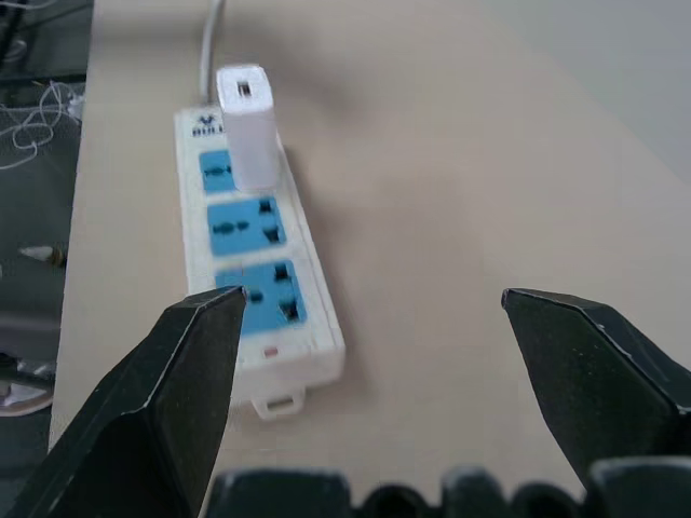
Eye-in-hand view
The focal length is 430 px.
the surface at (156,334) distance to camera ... 2.7 in
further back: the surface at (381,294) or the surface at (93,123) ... The surface at (93,123)
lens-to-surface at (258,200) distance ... 8.6 in
